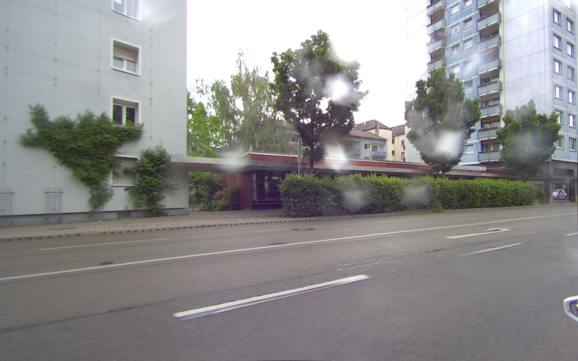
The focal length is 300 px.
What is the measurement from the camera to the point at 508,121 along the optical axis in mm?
30300

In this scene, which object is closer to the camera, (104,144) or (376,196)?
(104,144)

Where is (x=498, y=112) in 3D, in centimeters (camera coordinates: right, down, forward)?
(2553, -830, 3644)

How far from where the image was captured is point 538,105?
33.4 metres

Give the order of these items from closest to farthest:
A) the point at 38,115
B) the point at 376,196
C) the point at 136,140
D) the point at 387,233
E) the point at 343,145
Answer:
the point at 387,233 → the point at 38,115 → the point at 136,140 → the point at 376,196 → the point at 343,145

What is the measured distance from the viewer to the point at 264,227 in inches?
435

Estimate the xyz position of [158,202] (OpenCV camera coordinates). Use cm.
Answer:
(-707, 104, 1578)

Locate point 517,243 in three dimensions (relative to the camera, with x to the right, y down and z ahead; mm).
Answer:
(5841, 1518, 7659)

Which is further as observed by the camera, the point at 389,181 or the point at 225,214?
the point at 389,181

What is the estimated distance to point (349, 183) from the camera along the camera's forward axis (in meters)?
17.3

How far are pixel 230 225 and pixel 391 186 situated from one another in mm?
11676

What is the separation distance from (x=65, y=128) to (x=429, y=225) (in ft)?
51.5

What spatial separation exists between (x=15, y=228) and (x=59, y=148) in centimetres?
364

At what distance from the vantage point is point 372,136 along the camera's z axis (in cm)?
6541

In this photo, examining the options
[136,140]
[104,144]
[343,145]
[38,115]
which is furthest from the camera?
[343,145]

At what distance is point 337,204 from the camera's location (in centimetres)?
1701

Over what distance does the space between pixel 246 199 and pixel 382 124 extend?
192 ft

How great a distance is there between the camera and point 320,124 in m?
18.5

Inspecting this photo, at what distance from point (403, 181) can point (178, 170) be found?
47.7 feet

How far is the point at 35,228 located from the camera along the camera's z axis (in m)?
10.9

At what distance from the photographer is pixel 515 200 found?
28.2 metres

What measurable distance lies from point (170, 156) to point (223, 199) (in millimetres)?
7494

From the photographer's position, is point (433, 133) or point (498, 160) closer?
point (433, 133)
